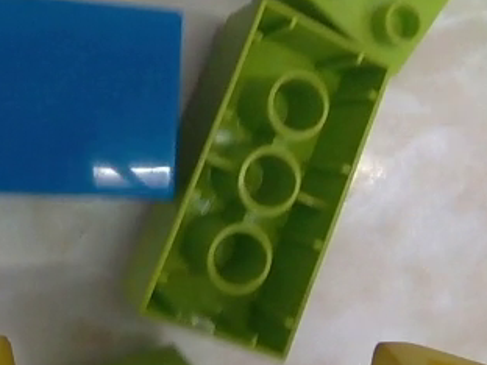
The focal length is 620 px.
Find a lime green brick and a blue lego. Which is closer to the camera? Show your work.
Lime green brick: at (280, 111), depth: about 12.8 cm
Blue lego: at (58, 91), depth: about 9.7 cm
Comparison: 9.7 < 12.8
Closer to the camera: blue lego
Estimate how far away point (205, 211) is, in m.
0.12
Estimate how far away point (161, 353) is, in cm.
12.9
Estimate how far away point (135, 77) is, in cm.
10.1
